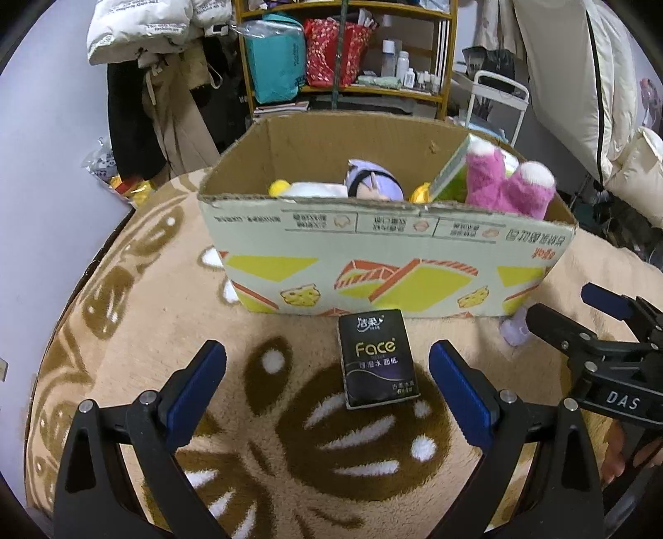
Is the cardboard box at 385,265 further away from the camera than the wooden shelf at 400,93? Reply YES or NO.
NO
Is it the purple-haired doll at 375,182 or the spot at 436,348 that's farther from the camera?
the purple-haired doll at 375,182
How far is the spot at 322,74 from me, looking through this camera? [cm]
65.1 centimeters
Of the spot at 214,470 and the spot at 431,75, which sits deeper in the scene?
the spot at 431,75
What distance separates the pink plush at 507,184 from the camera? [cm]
11.3 centimeters
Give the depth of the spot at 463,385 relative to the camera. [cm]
7.5 centimeters
